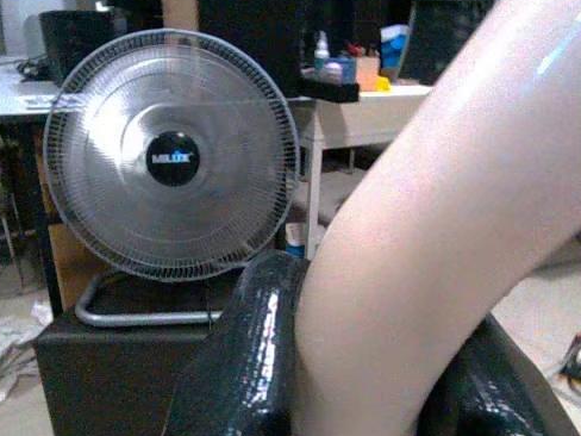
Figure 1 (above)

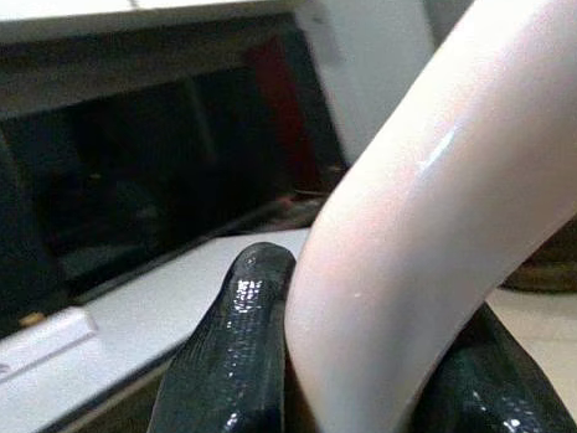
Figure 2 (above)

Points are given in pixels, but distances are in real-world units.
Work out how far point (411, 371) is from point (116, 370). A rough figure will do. About 91 cm, straight-line.
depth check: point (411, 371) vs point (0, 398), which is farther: Point (0, 398) is farther.
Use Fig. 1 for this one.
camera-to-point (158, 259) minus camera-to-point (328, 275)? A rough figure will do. 79 cm behind.
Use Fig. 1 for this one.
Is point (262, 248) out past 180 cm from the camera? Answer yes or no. no
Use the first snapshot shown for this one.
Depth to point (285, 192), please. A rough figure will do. Close to 90 cm.
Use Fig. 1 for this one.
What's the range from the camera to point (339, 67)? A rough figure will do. It's 117 cm away.
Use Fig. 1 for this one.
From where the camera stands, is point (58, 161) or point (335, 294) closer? Point (335, 294), I think.
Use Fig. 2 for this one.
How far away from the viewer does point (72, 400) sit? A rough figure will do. Around 83 cm.
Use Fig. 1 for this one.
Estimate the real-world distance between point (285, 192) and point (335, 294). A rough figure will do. Just about 84 cm.
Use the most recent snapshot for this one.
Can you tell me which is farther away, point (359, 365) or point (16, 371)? Point (16, 371).
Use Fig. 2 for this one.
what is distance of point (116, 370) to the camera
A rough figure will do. Close to 88 cm.
